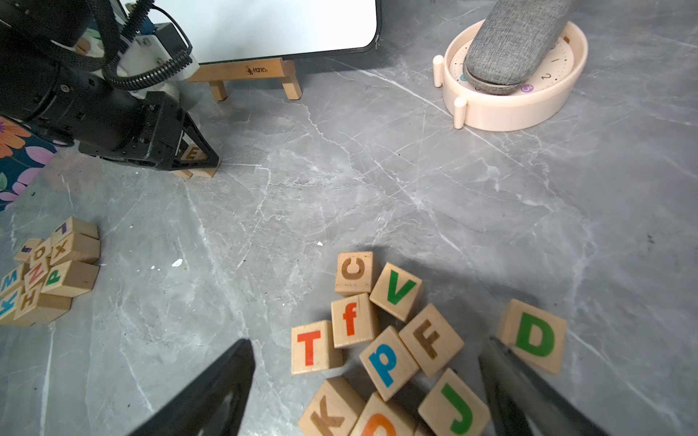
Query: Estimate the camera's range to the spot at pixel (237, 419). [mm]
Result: 85mm
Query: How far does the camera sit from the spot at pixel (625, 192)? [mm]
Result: 193mm
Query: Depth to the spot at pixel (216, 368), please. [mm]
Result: 75mm
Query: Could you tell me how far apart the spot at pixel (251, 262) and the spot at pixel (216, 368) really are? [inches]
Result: 7.7in
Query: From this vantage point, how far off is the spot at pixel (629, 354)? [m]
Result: 0.153m
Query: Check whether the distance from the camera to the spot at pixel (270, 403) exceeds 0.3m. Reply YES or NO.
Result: NO
